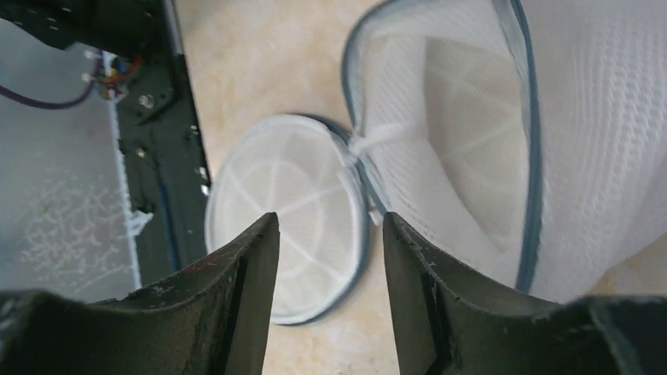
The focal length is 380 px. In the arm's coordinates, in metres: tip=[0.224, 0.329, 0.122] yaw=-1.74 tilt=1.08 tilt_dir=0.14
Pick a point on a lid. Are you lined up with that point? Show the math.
Lid: at (288, 174)
Going straight down, the gripper lands at: (416, 219)
Error right in the image ≈ -0.098 m
Error up in the image ≈ 0.034 m
Image right, in the arm's axes = (cos(yaw), sin(yaw)) = (cos(-1.74), sin(-1.74)) = (-0.168, -0.986)
Image up, in the arm's axes = (-sin(yaw), cos(yaw)) = (0.986, -0.168)
Move = error right × image right + error up × image up = -0.098 × (-0.168, -0.986) + 0.034 × (0.986, -0.168) = (0.050, 0.091) m
Goal = tip + move = (0.224, 0.329) + (0.050, 0.091) = (0.274, 0.420) m
Distance to move = √(0.050² + 0.091²) = 0.104 m
Lined up (within 0.02 m)? 0.104 ≥ 0.02, so no
